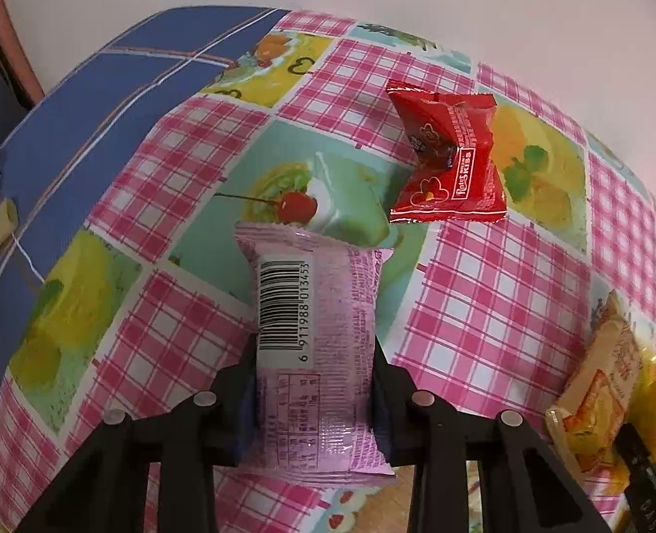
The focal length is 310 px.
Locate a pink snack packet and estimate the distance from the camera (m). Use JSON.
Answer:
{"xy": [326, 319], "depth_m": 0.095}

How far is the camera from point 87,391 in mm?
110

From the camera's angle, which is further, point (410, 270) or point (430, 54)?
point (430, 54)

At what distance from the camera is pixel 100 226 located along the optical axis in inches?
5.69

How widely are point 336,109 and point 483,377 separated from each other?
187 mm

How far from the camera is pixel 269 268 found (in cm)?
10.1

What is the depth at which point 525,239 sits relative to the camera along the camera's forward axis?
0.530 feet

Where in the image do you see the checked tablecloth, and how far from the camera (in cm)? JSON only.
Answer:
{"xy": [483, 300], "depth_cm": 14.6}

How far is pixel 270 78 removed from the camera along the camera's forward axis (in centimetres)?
20.2

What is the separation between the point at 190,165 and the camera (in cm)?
16.4

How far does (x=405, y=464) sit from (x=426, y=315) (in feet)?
0.284

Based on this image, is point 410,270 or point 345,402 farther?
point 410,270

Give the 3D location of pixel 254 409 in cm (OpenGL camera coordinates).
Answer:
(-2.2, -4.3, -8.3)

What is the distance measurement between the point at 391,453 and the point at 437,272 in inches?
4.11

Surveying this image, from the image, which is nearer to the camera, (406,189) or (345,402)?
(345,402)

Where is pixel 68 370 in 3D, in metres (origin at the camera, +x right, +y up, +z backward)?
(-0.138, -0.057, -0.112)

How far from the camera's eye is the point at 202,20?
0.841ft

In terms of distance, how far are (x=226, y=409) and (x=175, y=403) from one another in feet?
0.217

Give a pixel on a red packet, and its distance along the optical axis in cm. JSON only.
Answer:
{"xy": [448, 162], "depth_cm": 13.0}

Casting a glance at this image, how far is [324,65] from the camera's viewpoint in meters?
0.209
